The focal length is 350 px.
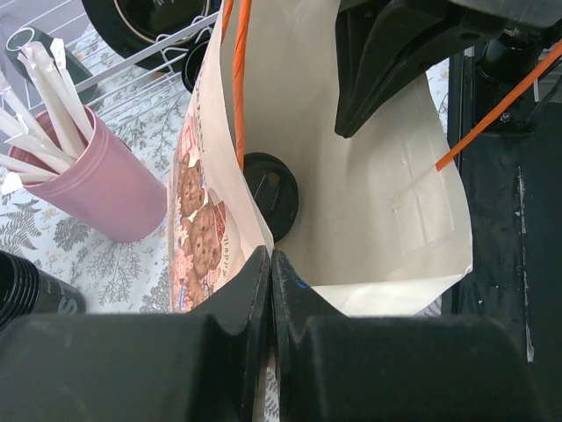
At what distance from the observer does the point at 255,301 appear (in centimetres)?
8.7

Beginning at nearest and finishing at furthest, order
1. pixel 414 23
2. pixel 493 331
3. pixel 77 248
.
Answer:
pixel 493 331
pixel 414 23
pixel 77 248

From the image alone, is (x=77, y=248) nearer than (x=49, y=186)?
No

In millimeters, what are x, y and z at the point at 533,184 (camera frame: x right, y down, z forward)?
(299, -35, 392)

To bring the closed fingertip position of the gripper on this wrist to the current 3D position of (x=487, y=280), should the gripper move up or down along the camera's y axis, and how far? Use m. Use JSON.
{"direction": "down", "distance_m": 0.051}

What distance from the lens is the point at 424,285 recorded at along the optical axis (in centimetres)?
16.2

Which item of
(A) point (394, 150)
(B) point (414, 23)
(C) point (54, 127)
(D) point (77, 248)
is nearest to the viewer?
(B) point (414, 23)

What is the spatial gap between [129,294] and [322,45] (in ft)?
1.185

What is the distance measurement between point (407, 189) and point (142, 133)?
461 mm

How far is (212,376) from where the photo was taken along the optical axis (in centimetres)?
3.4

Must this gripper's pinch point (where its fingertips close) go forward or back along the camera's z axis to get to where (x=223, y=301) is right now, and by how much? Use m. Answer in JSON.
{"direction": "back", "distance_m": 0.062}

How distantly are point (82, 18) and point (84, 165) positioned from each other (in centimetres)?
56.4

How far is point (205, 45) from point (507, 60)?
38.9 centimetres

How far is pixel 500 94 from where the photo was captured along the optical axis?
44.7 cm

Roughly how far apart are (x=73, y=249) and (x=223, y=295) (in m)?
0.474

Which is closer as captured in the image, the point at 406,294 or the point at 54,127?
the point at 406,294

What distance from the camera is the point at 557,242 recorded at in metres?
0.360

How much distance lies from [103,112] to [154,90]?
97mm

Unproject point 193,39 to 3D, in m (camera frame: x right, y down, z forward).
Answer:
(-0.118, -0.257, 0.502)

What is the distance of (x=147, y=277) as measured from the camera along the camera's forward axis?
43.8cm

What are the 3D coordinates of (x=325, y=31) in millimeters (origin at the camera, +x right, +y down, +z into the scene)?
(38, -134, 250)

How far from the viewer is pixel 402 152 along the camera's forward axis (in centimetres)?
22.2

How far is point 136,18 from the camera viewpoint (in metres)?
0.496

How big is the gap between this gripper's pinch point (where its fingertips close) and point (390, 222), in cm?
10.8

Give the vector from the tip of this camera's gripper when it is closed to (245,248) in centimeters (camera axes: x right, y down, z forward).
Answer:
(-1.2, -0.3, 0.7)

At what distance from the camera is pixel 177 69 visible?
55.6 cm

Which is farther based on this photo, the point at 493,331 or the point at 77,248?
the point at 77,248
